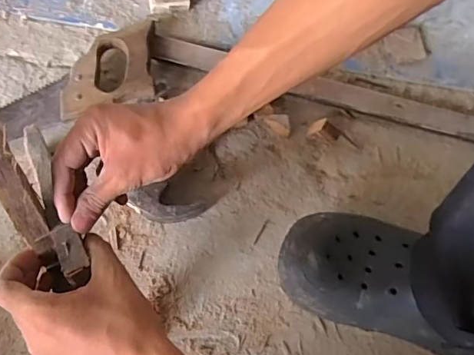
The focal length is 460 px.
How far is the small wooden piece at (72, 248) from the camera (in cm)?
35.2
